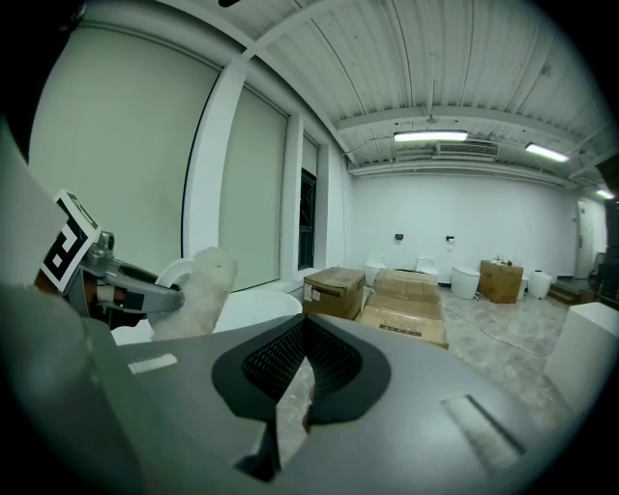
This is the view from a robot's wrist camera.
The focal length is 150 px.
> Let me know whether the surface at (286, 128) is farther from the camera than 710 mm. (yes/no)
yes
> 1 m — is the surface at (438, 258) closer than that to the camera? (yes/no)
no
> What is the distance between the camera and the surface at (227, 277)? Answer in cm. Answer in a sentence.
Looking through the camera, the surface at (227, 277) is about 20 cm away.
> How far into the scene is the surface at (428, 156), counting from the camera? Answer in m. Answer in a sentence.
The distance between the lens and the surface at (428, 156) is 1.92 m.
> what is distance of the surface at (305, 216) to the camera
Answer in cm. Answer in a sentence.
Seen from the camera, the surface at (305, 216) lies at a depth of 219 cm.
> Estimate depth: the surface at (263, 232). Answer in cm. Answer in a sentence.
Along the camera's viewing axis, the surface at (263, 232) is 140 cm out.
